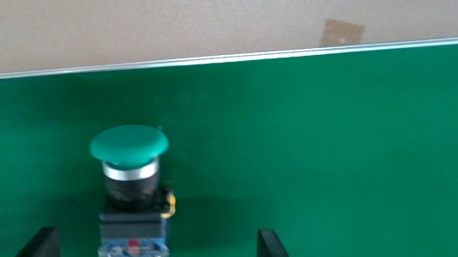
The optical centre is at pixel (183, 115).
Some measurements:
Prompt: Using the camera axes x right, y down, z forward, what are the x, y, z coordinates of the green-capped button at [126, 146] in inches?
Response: (-1.2, 0.6, 6.9)

